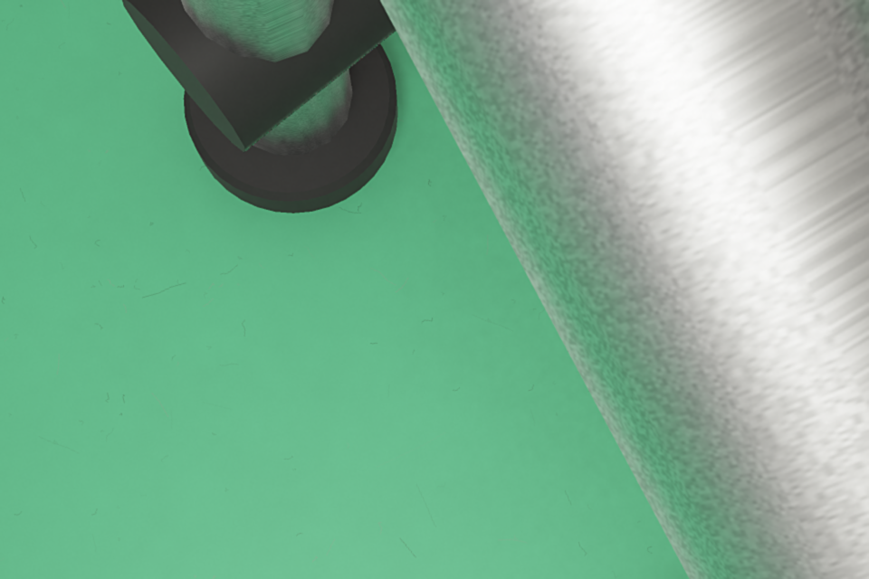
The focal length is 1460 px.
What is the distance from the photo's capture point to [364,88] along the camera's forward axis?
0.815 m

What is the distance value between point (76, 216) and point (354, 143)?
168mm

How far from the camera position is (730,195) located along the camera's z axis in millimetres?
195

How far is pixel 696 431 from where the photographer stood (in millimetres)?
212

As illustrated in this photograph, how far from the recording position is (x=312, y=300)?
0.827 m

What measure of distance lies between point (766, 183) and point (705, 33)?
2.2 cm

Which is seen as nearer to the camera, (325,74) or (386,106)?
(325,74)

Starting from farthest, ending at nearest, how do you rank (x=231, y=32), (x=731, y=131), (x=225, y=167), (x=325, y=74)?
(x=225, y=167) > (x=325, y=74) > (x=231, y=32) > (x=731, y=131)

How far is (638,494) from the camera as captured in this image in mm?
807

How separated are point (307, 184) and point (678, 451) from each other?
60.4cm

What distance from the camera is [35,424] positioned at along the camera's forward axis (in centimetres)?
81.3

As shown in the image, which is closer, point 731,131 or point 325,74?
point 731,131

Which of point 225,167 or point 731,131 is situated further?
point 225,167

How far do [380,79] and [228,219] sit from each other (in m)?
0.119

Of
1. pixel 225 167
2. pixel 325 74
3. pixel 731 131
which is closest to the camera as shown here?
pixel 731 131

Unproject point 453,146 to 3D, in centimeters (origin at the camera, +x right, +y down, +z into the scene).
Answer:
(1.1, -8.3, 84.5)

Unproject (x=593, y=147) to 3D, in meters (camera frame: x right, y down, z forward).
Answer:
(0.022, -0.019, 0.198)

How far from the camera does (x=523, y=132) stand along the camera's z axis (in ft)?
0.667

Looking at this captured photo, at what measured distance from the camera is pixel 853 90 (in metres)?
0.196

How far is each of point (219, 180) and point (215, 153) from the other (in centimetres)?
2.2

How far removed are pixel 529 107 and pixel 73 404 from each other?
65.8cm

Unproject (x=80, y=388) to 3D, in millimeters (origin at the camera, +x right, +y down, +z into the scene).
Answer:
(-199, 56, 817)

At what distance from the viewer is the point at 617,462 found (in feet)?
2.657
